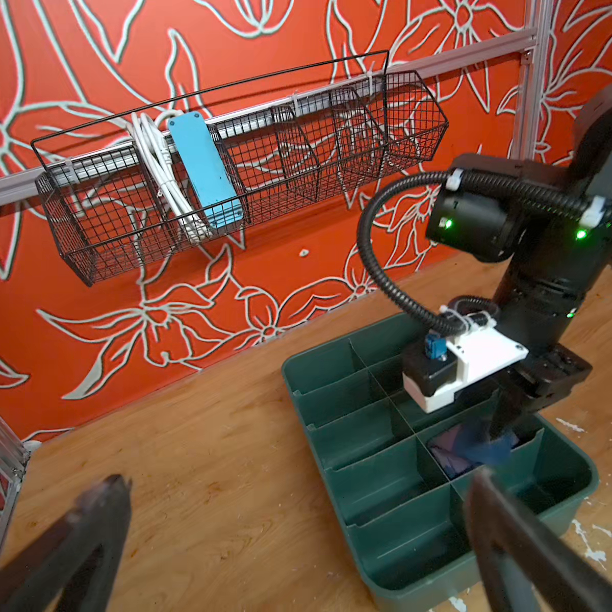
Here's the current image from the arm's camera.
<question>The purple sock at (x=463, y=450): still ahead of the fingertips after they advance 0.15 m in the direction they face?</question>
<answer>yes</answer>
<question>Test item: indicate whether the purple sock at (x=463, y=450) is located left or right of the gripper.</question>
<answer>right</answer>
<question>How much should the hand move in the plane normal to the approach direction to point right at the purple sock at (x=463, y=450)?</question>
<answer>right 0.191 m / down 0.228 m</answer>
